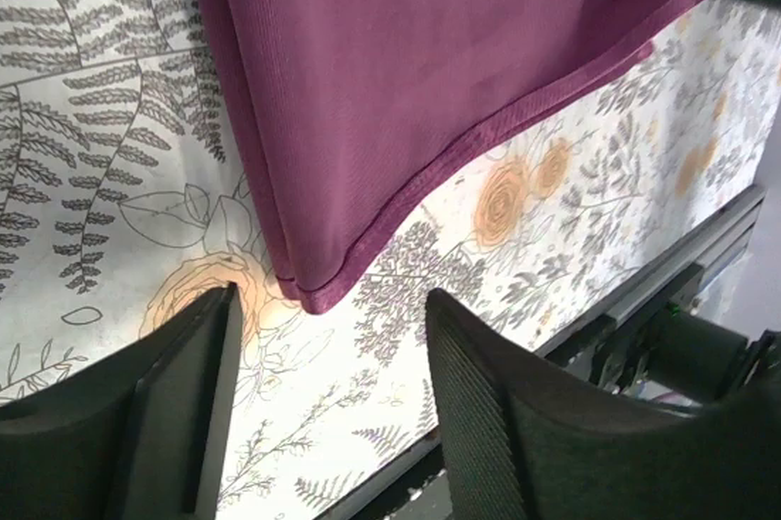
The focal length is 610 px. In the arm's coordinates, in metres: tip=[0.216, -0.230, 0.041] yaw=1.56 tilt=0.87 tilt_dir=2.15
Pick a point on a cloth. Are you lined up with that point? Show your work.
Cloth: pixel (428, 2)
Spot straight below the gripper: (248, 249)
Gap right in the picture ≈ 0.068 m
Gap up in the picture ≈ 0.062 m
Picture right, in the arm's axes = (cos(yaw), sin(yaw)) = (cos(1.56), sin(1.56)) = (0.011, 1.000)
Picture up, in the arm's axes = (-sin(yaw), cos(yaw)) = (-1.000, 0.011)
Move = gap right × picture right + gap up × picture up = 0.068 × (0.011, 1.000) + 0.062 × (-1.000, 0.011) = (-0.061, 0.069) m
Goal = tip + move = (0.216, -0.230) + (-0.061, 0.069) = (0.155, -0.161) m
Distance to move = √((-0.061)² + 0.069²) = 0.092 m
Lined up (within 0.02 m)? 0.092 ≥ 0.02, so no
